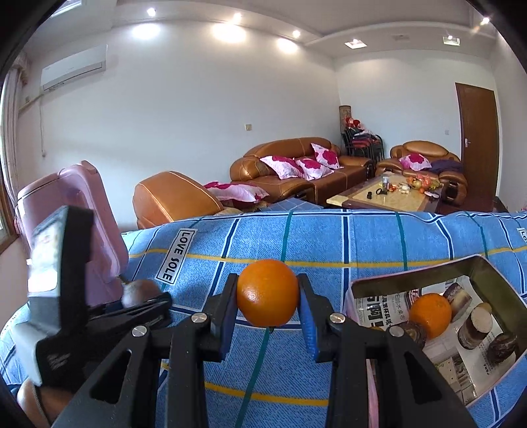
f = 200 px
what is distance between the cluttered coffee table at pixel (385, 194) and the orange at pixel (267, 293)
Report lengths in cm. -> The distance is about 160.2 centimetres.
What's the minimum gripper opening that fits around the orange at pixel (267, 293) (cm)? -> Approximately 3.3 centimetres.
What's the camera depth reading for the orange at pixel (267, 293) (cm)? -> I'd estimate 9.8 centimetres.
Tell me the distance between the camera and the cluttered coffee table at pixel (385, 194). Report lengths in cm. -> Somewhere near 136.7 centimetres.
